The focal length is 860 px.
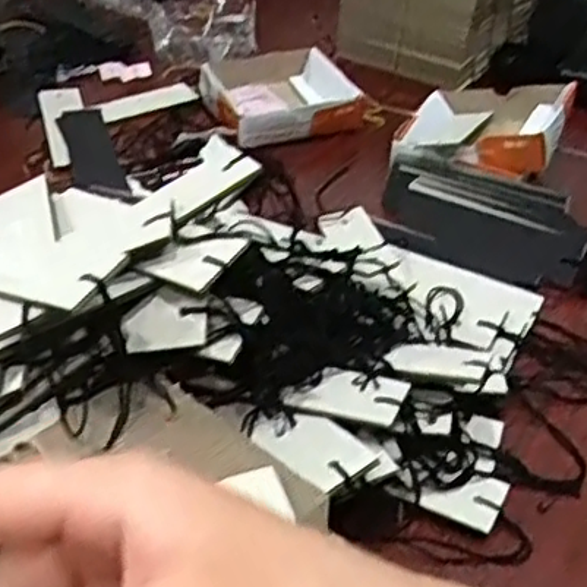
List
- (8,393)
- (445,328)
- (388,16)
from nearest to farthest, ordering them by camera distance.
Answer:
(8,393) → (445,328) → (388,16)

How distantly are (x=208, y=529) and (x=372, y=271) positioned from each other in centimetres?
27.4

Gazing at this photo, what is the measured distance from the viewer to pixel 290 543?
8.40 inches

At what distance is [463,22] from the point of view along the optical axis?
767mm

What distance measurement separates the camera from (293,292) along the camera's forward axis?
1.369ft

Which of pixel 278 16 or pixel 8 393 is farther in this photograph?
pixel 278 16

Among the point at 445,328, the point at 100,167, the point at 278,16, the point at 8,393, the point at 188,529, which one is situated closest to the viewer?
the point at 188,529

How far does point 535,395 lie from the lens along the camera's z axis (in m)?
0.476

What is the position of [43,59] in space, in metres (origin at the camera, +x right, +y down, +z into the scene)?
(-0.232, -0.217, 0.798)

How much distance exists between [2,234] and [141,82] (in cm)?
40.0

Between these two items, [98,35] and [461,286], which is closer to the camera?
[461,286]

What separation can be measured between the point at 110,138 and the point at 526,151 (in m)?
0.317

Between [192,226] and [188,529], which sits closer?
[188,529]

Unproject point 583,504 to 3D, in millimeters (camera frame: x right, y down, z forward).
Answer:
(145, 105, 424)

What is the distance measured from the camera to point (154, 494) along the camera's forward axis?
0.209 meters

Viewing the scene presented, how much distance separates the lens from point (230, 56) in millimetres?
817

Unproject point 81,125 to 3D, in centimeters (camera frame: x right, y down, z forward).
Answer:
(-17.2, -13.6, 69.7)

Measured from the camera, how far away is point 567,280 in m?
0.561

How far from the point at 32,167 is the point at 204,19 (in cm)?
29.4

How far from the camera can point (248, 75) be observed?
79.9 centimetres

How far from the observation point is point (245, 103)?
2.518 ft

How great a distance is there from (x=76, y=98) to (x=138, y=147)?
10.5cm

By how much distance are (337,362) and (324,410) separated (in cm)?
3.6
